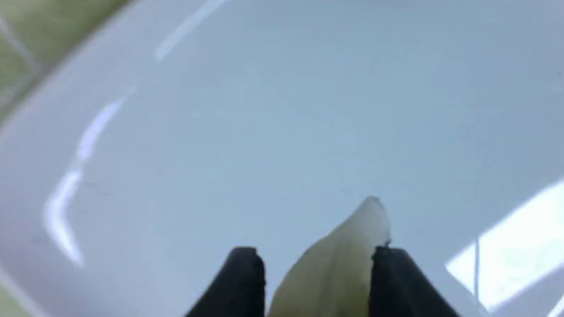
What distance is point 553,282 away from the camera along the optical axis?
261 mm

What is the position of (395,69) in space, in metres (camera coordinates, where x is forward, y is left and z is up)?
(0.229, -0.041, 0.032)

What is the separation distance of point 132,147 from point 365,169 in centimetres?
8.3

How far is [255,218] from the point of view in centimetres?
23.1

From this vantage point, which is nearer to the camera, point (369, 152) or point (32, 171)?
point (32, 171)

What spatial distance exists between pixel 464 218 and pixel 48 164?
0.498 feet

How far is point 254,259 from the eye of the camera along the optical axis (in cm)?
10.9

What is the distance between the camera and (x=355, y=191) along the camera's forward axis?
0.777 ft

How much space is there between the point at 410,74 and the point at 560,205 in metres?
0.084

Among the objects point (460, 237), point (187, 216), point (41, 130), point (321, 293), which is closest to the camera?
point (321, 293)

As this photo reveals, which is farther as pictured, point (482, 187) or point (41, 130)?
point (482, 187)

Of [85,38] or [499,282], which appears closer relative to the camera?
[85,38]

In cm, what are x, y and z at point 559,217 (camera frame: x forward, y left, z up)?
(25.5, -11.1, -2.4)

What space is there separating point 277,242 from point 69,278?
71 millimetres

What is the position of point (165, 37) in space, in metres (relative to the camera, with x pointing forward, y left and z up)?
(0.207, 0.037, 0.039)

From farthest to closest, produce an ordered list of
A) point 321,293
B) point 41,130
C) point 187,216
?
point 187,216
point 41,130
point 321,293

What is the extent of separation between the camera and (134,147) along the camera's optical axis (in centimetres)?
21.6

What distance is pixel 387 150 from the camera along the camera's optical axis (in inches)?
9.26

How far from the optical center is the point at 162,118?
21.6cm

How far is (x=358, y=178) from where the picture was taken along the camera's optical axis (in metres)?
0.236

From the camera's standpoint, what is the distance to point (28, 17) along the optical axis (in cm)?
20.9

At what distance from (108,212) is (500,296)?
0.512 ft
